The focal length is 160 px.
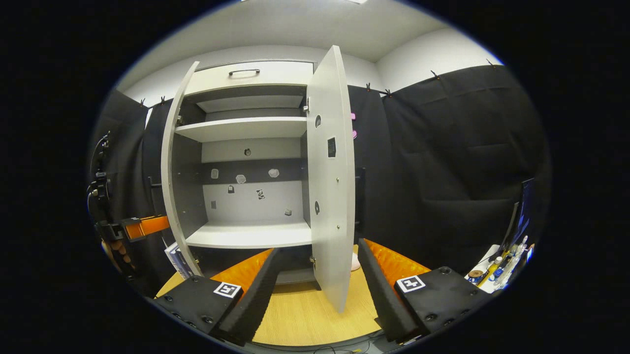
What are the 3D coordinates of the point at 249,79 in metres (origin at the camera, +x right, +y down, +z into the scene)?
(-0.123, -0.213, 0.215)

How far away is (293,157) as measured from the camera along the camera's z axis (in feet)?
1.376

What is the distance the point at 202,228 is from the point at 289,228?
0.229 m

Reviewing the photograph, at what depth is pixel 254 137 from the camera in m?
0.372

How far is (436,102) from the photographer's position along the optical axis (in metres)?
0.365

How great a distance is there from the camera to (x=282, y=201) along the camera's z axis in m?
0.421

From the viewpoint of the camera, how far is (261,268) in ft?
0.316

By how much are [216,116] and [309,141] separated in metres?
0.295

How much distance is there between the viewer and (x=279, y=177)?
1.359 ft

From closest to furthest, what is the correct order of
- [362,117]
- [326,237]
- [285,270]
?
1. [326,237]
2. [285,270]
3. [362,117]

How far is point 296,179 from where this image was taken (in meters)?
0.426

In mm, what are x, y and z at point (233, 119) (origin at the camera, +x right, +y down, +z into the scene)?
(-154, -130, 246)

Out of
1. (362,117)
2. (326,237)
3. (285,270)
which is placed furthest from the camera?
(362,117)

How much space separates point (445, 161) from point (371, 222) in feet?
1.284

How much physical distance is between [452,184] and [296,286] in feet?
1.947

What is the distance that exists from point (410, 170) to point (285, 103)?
0.507 meters

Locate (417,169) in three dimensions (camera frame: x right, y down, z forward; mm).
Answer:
(377, -47, 502)

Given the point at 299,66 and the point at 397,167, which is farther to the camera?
the point at 397,167

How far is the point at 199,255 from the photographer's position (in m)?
0.260

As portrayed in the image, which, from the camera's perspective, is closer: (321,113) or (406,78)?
(321,113)

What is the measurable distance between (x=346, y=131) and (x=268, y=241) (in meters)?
0.273

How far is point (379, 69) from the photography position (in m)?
0.765

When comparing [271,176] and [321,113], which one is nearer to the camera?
[321,113]
